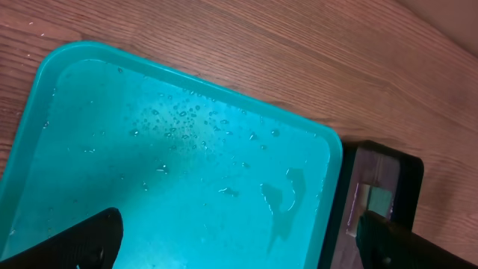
(1) Could you tell me how far to the left or right the tray located at (143,141) is from the fingers (meters)? A rough figure will do.
Solution: 0.11 m left
(2) Distance of the tray located at (143,141) from the lens (meters)? A rough figure will do.
Solution: 0.28 m
